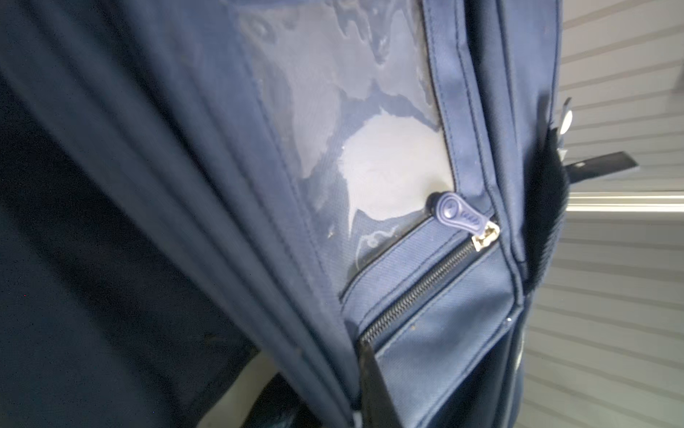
The camera is separated from the point at (628, 243) by 598 mm.
The camera is separated from the point at (521, 164) by 139 mm.
The camera is separated from the point at (485, 283) by 132 mm.
The camera is separated from the point at (572, 141) by 500 mm.
The camera is separated from the point at (415, 151) by 106 mm.
The camera is separated from the point at (292, 101) by 70 mm.
The point at (602, 254) lies at roughly 619 mm from the camera.
Measured in 3D, the distance from the point at (521, 164) to the point at (628, 243) is 767 mm.
